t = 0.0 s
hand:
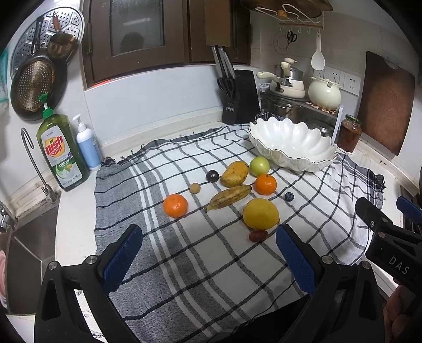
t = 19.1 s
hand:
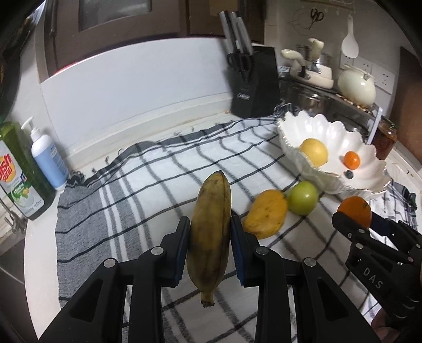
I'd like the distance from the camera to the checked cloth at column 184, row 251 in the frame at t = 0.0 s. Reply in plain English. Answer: It's about 0.243 m away.
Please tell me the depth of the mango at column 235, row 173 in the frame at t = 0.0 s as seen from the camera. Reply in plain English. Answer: It's about 0.345 m away.
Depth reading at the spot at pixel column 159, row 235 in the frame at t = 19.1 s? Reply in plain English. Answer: It's about 0.202 m away.
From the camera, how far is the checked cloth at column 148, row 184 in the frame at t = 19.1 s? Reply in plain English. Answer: It's about 0.270 m away.
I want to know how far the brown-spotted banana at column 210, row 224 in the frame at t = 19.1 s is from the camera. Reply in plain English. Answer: The brown-spotted banana at column 210, row 224 in the frame at t = 19.1 s sits about 0.105 m away.
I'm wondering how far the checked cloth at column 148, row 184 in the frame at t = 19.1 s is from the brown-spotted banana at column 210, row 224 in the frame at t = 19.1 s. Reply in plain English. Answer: Looks like 0.198 m.
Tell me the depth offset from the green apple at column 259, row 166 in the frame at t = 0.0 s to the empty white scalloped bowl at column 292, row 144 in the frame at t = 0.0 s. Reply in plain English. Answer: The empty white scalloped bowl at column 292, row 144 in the frame at t = 0.0 s sits 0.146 m further back.
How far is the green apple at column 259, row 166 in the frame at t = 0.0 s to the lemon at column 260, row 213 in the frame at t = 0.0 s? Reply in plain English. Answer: I get 0.145 m.
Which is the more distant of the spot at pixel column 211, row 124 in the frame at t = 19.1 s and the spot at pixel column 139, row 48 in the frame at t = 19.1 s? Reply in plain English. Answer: The spot at pixel column 211, row 124 in the frame at t = 19.1 s is deeper.
